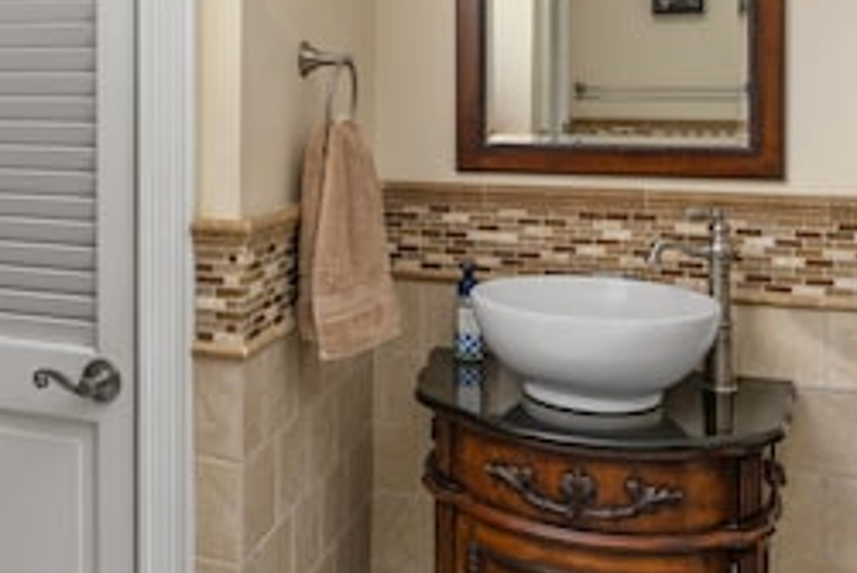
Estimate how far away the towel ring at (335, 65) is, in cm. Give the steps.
Opposite edges: (297, 46), (360, 96)
True size ≈ 14.1 cm
Apparent size = √((360 - 297)² + (96 - 46)²) = 80 px
Focal length ≈ 1120 px
Depth = focal length × true size / apparent size = 1120 × 14.1 / 80 = 197.4 cm
